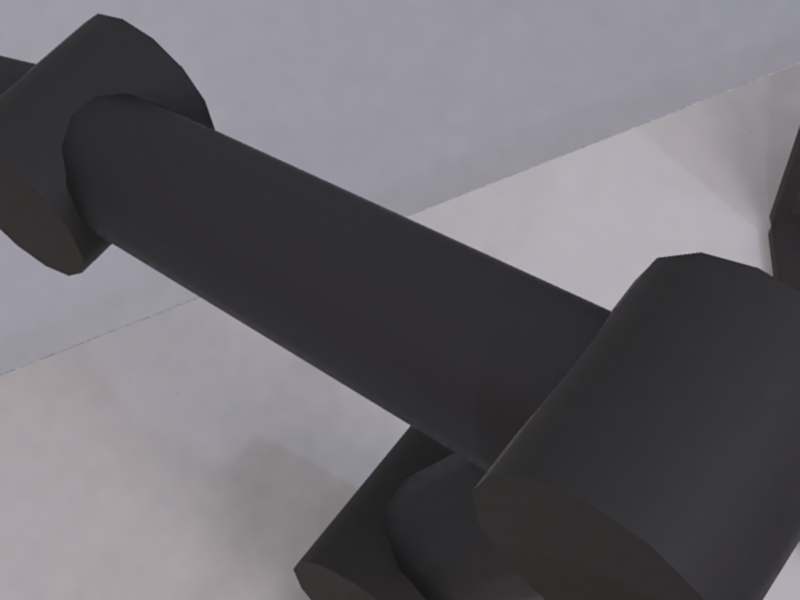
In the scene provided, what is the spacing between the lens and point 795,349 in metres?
0.392

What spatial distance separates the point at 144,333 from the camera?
789mm

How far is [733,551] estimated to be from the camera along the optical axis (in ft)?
1.213

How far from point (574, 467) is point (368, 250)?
139mm

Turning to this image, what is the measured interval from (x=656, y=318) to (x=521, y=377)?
0.153ft

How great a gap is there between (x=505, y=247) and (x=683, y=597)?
472 mm

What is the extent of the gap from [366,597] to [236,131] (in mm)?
1263

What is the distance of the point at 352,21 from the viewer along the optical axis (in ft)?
6.130

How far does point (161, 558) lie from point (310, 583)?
142 millimetres

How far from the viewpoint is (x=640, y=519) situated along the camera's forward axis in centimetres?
36.3

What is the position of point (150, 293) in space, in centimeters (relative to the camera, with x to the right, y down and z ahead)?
(-30.1, -0.8, 164.0)

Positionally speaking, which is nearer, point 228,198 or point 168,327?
point 228,198

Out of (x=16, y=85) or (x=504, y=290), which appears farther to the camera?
(x=16, y=85)

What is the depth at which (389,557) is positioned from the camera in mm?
570

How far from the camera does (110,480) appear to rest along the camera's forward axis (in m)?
0.743

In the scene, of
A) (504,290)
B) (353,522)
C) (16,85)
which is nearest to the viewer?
(504,290)

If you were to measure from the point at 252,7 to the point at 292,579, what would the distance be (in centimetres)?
129.0

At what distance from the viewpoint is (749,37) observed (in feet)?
6.160

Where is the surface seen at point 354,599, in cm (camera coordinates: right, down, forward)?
(-1.9, 12.8, 58.2)

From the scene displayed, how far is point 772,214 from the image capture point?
2.719ft

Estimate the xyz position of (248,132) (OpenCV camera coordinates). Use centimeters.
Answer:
(-19.7, -21.7, 176.7)

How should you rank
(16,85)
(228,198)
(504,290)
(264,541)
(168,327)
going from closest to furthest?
(504,290) < (228,198) < (16,85) < (264,541) < (168,327)

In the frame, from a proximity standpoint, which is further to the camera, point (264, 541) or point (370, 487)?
point (264, 541)
